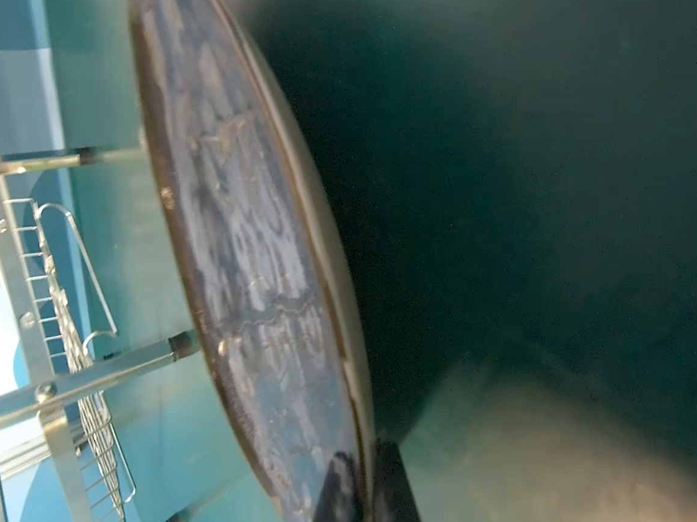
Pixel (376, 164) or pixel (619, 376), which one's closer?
Pixel (619, 376)
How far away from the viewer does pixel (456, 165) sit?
8.9 centimetres
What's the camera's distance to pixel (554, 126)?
7.2 centimetres
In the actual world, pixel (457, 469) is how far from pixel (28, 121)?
55.8 centimetres
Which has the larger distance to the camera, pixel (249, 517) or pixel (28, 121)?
Pixel (28, 121)
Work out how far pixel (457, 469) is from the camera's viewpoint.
11.2 centimetres
